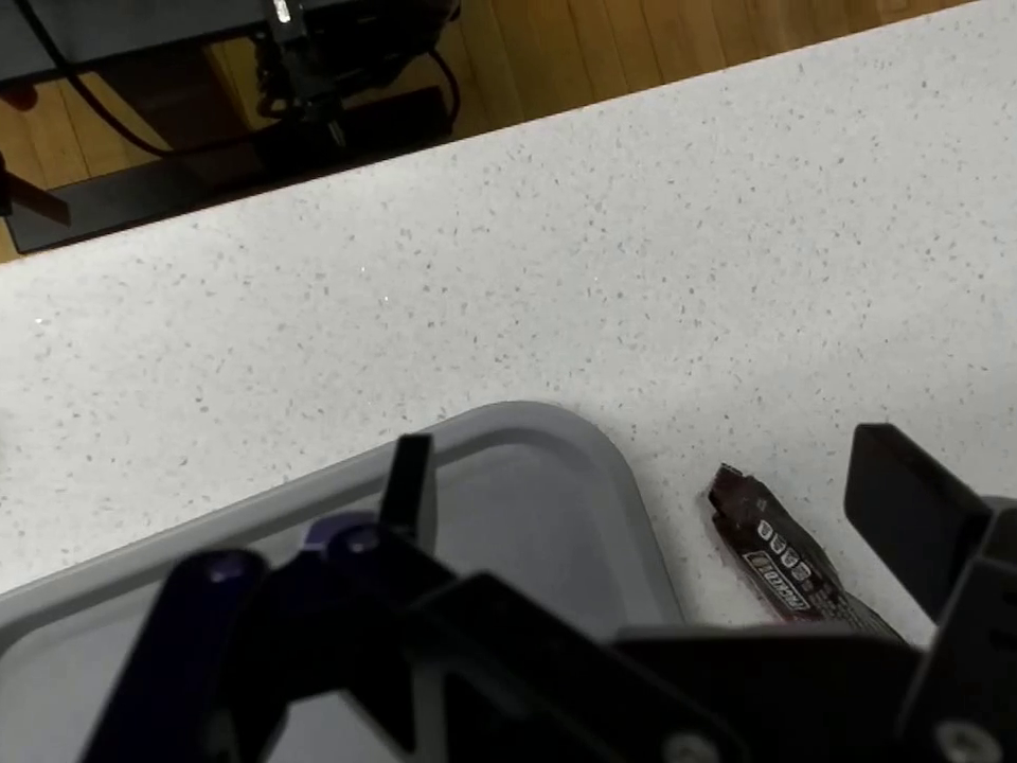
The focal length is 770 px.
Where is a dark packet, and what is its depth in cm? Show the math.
Position in the image: (784, 563)
Edge pixels: (762, 594), (818, 544)
Span in pixels = √((818 − 762)² + (594 − 544)²) = 75 px
Actual span ≈ 3.4 cm
Distance from the camera = focal length × actual span / span in pixels = 770 × 3.4 / 75 = 34.9 cm
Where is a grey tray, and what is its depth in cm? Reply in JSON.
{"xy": [545, 522], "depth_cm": 34.8}
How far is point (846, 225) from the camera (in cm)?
37.2
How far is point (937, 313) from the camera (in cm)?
38.2
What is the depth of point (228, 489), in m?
0.327
